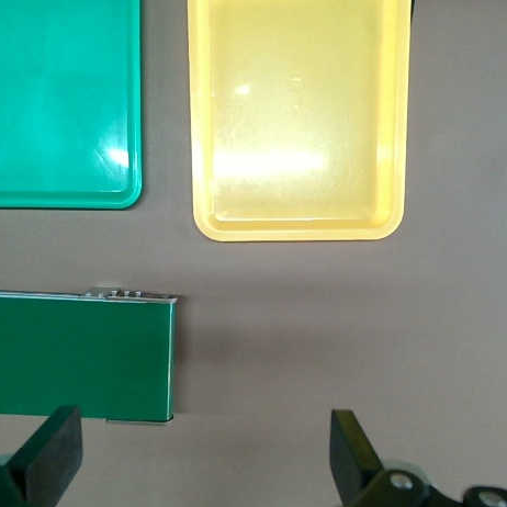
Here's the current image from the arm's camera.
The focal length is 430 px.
> can u tell if the dark-green conveyor belt is left or right of gripper
It's left for the dark-green conveyor belt.
> Is the dark-green conveyor belt still farther away than 22 cm along the line the tool tip is pointing? Write 1 for yes and 0 for no.
1
